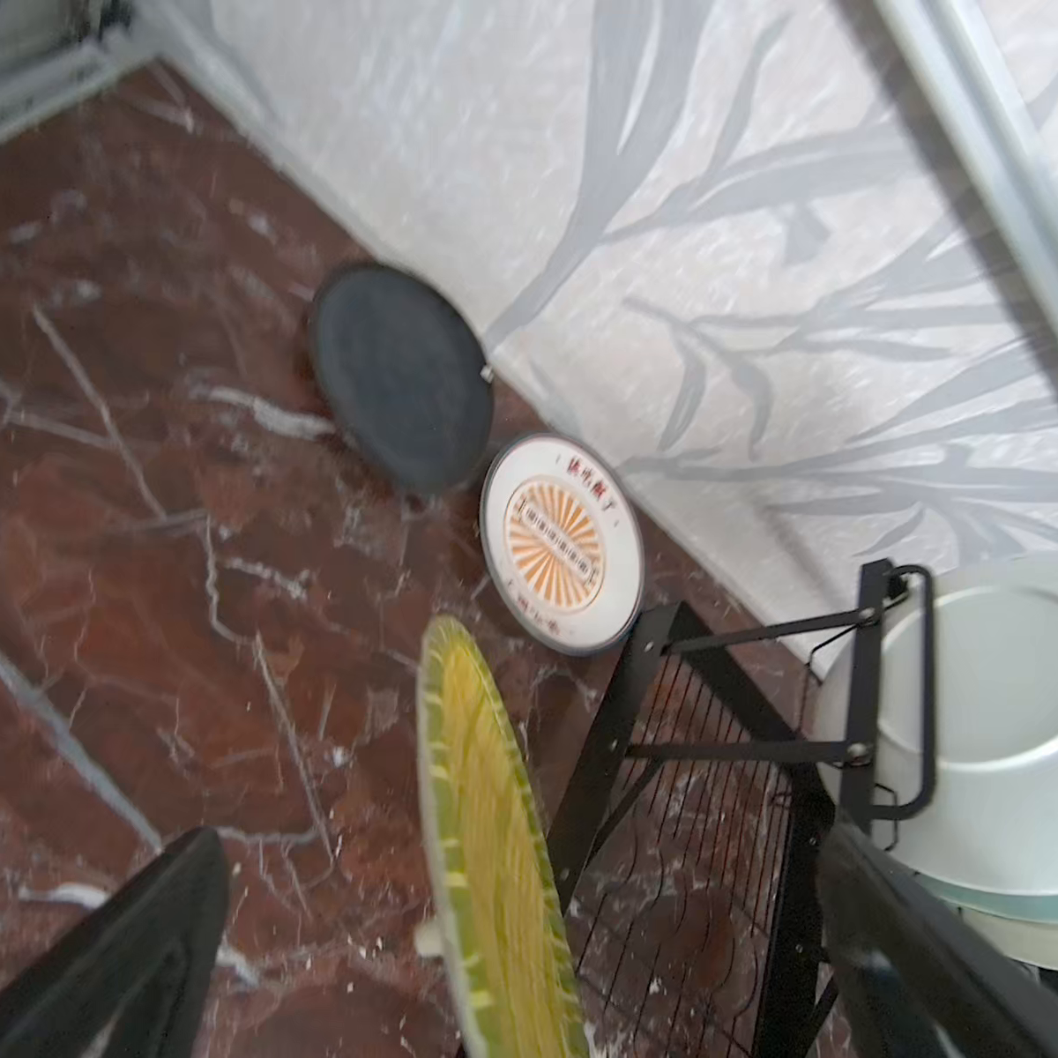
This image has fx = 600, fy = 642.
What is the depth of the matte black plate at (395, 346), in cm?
47.6
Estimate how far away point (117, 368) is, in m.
0.378
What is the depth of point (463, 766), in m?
0.180
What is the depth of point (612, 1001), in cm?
46.3
